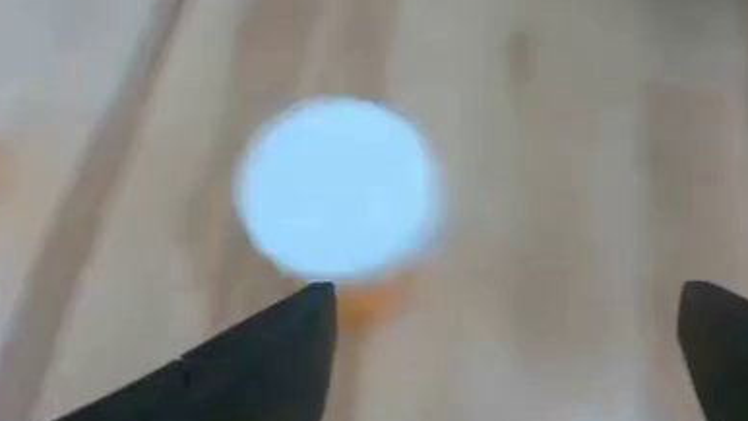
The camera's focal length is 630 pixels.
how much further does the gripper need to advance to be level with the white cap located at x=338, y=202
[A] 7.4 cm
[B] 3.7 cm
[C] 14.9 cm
[B] 3.7 cm
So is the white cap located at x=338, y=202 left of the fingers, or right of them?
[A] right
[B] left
[B] left
